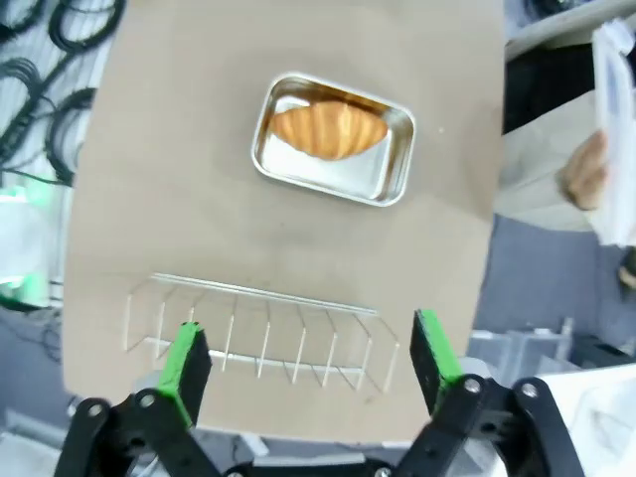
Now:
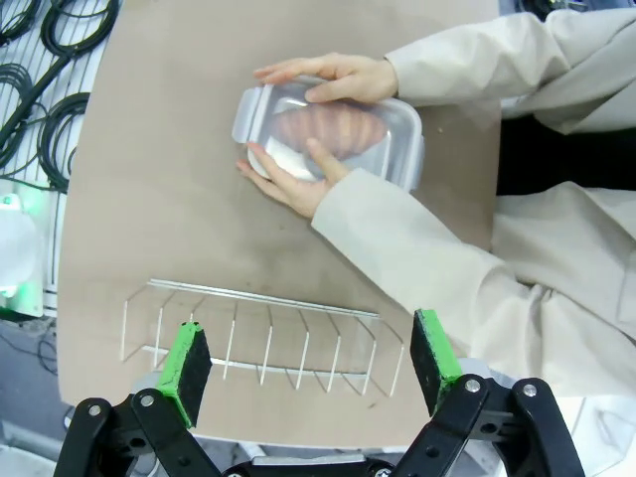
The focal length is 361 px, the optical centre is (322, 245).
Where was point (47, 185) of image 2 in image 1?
[54, 178]
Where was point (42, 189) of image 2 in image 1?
[48, 182]
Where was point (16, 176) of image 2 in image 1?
[22, 169]
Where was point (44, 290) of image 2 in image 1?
[49, 281]
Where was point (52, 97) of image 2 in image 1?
[59, 92]
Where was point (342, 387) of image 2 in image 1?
[338, 381]
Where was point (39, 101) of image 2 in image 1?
[46, 96]
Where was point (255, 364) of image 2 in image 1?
[254, 356]
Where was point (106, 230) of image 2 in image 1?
[111, 224]
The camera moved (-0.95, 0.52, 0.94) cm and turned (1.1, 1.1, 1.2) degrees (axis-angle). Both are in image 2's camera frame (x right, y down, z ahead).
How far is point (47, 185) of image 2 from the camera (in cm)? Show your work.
In image 1: (54, 178)
Lens distortion: too large to triangulate
Depth by eye ≈ 51.2 cm
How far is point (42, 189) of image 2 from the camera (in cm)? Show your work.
In image 1: (48, 182)
Lens distortion: too large to triangulate
Depth by eye ≈ 50.3 cm
